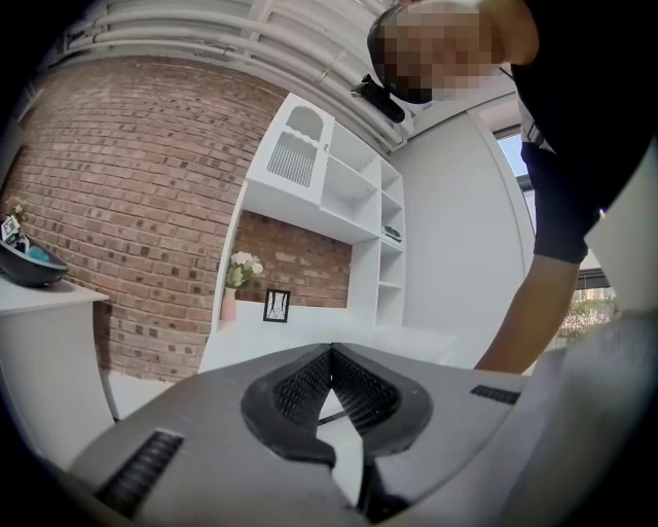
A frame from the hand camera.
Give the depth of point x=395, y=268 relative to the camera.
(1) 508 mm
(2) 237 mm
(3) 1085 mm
3
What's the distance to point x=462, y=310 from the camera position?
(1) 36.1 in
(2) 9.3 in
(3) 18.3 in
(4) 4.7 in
1
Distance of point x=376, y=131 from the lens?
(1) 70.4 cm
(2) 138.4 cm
2
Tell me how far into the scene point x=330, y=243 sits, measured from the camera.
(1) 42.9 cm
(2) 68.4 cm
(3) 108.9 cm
3
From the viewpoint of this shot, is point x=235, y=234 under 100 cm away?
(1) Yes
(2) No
1
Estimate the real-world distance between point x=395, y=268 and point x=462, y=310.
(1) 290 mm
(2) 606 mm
2
